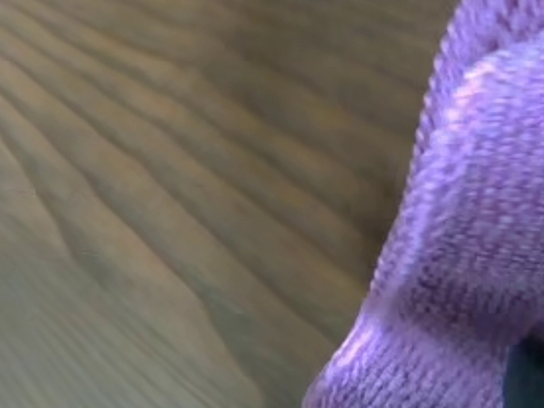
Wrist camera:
Prompt: How far does point (466, 399) lie from the point of view of this shot?
Response: 0.11 m

Prompt: Would you say point (308, 292) lies more than 0.07 m from where the camera is?
Response: yes

Prompt: Need the closer of point (60, 56) and point (40, 341) to the camera.
Response: point (40, 341)

Prompt: the depth at point (144, 142)?
Response: 0.19 m

